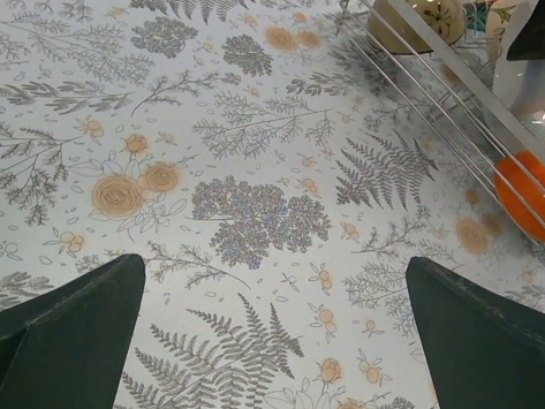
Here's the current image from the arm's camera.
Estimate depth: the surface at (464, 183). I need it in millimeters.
The camera sees the surface at (464, 183) at a depth of 526 mm.
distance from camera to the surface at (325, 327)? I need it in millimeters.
Along the camera's viewing axis, the surface at (325, 327) is 373 mm out.
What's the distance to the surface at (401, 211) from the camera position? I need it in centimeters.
The distance from the camera to the surface at (401, 211) is 47 cm.
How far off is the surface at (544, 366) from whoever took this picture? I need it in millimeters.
From the viewpoint of this photo, the surface at (544, 366) is 73 mm away.
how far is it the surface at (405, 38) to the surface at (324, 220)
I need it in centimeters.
The segment joining the surface at (405, 38) and the surface at (324, 220) has a length of 23 cm.
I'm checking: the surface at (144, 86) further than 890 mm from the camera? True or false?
false
